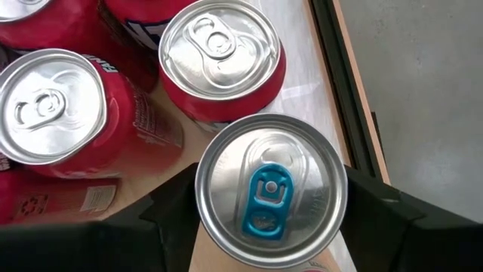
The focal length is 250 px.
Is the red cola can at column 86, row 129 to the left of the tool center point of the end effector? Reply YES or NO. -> YES
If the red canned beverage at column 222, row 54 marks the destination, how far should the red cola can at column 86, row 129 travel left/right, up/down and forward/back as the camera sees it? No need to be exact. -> 0.06 metres right, 0.03 metres up and 0.00 metres back
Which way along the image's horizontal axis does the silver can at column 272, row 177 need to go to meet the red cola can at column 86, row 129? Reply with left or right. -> left
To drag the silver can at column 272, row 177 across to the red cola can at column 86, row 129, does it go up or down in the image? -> up
